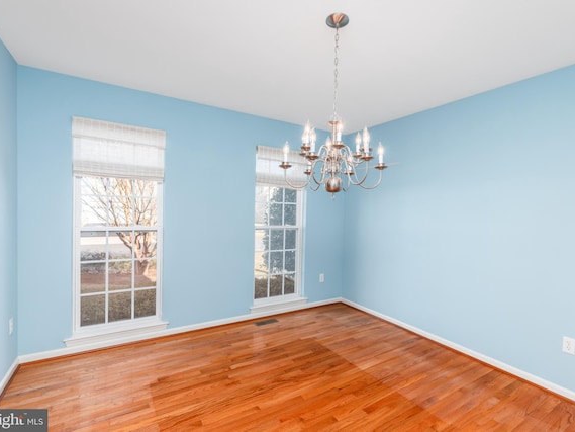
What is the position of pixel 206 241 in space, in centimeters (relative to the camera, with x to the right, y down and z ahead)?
(-93, 29, 353)

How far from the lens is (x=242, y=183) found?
372cm

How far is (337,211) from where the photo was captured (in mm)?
4524

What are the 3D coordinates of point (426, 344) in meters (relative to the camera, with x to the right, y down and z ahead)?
(1.51, 1.38, 3.17)

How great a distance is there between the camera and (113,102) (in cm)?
303

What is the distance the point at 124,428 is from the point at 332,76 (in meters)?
3.03

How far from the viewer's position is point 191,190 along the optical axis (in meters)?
3.42

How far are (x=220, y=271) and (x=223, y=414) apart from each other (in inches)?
68.1

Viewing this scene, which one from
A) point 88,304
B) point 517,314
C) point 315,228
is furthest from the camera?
point 315,228

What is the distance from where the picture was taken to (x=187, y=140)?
11.1 ft

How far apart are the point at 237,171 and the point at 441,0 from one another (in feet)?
8.49

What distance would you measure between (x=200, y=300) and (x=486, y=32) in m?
3.57

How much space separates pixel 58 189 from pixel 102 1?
173 cm

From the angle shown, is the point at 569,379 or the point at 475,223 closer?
the point at 569,379

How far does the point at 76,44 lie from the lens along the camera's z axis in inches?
91.6

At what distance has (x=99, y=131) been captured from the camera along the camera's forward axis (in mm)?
2936

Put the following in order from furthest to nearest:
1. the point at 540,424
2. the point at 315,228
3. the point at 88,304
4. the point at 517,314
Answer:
1. the point at 315,228
2. the point at 88,304
3. the point at 517,314
4. the point at 540,424

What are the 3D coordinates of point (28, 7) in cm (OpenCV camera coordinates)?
(-159, -128, 193)

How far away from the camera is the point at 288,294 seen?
4238 millimetres

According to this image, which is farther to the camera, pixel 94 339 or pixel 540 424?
pixel 94 339

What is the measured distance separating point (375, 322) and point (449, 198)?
1780mm

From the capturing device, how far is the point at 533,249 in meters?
2.47
